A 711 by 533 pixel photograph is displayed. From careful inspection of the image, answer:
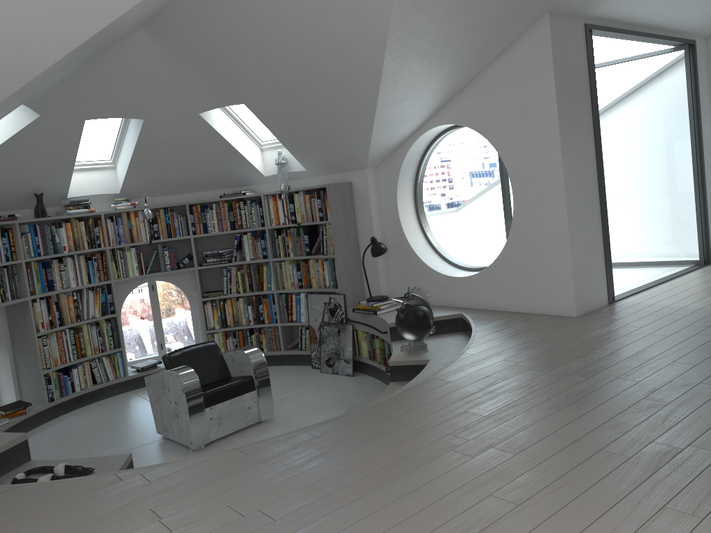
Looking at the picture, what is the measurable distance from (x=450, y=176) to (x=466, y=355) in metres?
31.9

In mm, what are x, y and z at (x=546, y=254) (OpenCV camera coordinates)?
(1605, 53, 5183)

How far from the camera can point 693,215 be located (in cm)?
2581

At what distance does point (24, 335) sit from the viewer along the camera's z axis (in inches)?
245

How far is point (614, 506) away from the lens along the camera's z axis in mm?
2192

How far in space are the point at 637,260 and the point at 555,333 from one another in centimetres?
2430

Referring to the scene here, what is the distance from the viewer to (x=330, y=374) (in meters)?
6.71

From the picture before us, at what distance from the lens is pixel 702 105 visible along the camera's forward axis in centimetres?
665

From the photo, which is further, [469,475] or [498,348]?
[498,348]

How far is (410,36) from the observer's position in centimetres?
442

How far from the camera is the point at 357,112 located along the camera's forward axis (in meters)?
5.48

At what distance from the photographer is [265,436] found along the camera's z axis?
512 centimetres

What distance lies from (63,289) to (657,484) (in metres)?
6.03

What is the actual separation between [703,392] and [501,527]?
5.32 ft

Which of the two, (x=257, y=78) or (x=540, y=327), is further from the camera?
(x=257, y=78)

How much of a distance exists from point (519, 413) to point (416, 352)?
2026 mm

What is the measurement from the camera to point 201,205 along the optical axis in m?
7.41

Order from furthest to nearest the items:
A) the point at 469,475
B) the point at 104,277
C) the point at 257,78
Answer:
the point at 104,277 → the point at 257,78 → the point at 469,475

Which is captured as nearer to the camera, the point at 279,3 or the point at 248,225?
the point at 279,3

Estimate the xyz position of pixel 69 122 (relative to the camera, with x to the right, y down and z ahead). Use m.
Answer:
(-2.68, -1.18, 5.78)

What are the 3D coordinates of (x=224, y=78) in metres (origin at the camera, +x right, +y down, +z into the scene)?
(-1.21, -1.57, 5.69)

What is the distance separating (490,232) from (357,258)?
62.8 ft

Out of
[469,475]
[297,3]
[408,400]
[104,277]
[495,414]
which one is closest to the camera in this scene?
[469,475]
